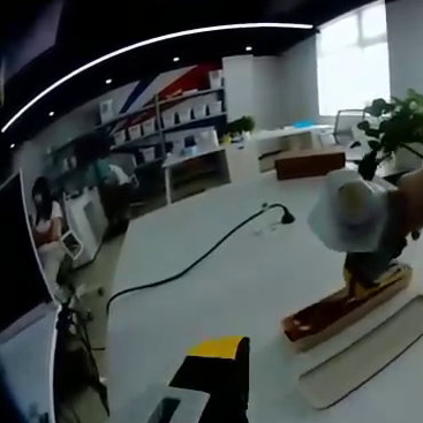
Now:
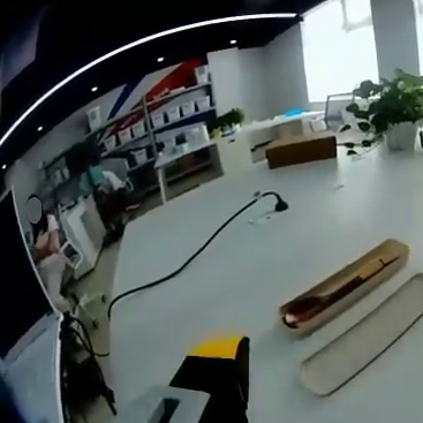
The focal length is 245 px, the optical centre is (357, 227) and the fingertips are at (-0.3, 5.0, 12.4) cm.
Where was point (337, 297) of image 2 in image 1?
[339, 314]
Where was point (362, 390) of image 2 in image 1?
[361, 404]
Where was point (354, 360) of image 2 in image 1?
[354, 375]
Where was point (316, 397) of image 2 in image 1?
[315, 409]
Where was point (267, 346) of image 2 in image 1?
[268, 356]
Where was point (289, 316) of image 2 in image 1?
[291, 327]
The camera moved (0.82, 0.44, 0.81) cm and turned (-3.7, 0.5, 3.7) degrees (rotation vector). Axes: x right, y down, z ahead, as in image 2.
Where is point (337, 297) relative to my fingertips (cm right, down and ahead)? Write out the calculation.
In image 1: (339, 314)
Lens distortion: small
With the camera's turn undone = (339, 314) rotated by (3.7, -0.5, -3.7) degrees = (342, 298)
Shift in x = 342 - 337 = 5 px, too small to triangulate
Estimated depth ≈ 33.8 cm
Right of the camera ≈ -2.9 cm
Down from the camera ≈ 10.1 cm
Offset = (right, down, depth) - fingertips = (-2.9, 10.1, 33.8) - (-0.3, 5.0, 12.4) = (-2.6, 5.1, 21.4) cm
Between the fingers? no
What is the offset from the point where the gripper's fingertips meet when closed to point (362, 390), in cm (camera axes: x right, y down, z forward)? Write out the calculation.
In image 1: (361, 404)
Lens distortion: too large to triangulate
Estimated depth ≈ 23.3 cm
Right of the camera ≈ 0.6 cm
Down from the camera ≈ 18.5 cm
Offset = (right, down, depth) - fingertips = (0.6, 18.5, 23.3) - (-0.3, 5.0, 12.4) = (0.9, 13.5, 10.9) cm
Between the fingers? no
